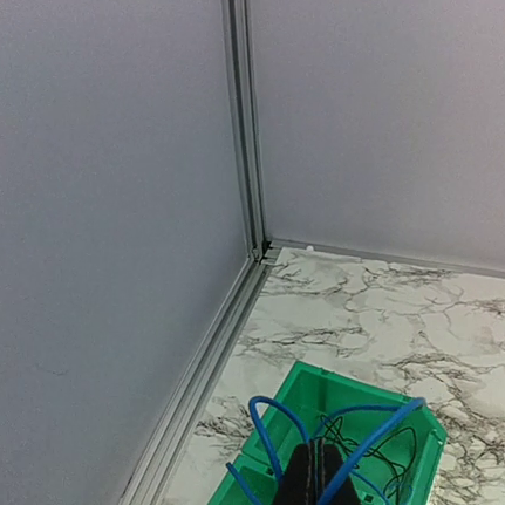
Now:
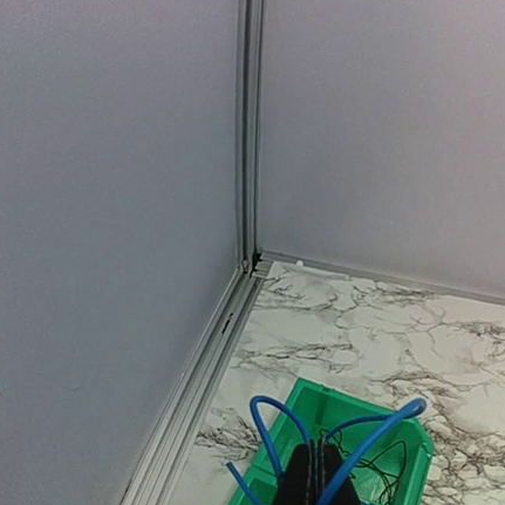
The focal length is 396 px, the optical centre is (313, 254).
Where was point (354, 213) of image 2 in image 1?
[360, 192]
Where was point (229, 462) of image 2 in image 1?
[228, 452]
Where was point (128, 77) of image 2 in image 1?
[98, 63]
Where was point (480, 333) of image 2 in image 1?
[501, 311]
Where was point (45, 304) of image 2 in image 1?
[21, 284]
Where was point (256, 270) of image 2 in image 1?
[265, 257]
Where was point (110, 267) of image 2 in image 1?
[93, 251]
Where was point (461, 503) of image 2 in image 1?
[477, 495]
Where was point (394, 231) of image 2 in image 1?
[403, 208]
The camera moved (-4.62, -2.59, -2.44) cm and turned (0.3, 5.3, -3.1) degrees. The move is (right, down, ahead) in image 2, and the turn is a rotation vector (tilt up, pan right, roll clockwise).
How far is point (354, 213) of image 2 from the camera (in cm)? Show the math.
In image 1: (360, 192)
Lens distortion: small
Without the rotation = (360, 192) rotated by (-0.3, -5.3, 3.1) degrees = (326, 196)
Parallax in x = 326 - 354 = -28 px
Pixels from centre = 326 - 313 = 13 px
Depth = (focal length * move right - pixels from centre * move ahead) / parallax = (396 * (-4.62) - 13 * (-2.44)) / (-28) = (-1829.52 - (-31.72)) / (-28) = -1797.8 / (-28) = 64.2 cm
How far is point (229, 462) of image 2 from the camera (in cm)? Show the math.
In image 1: (228, 452)
Lens distortion: too large to triangulate
Estimated depth ~ 41.6 cm
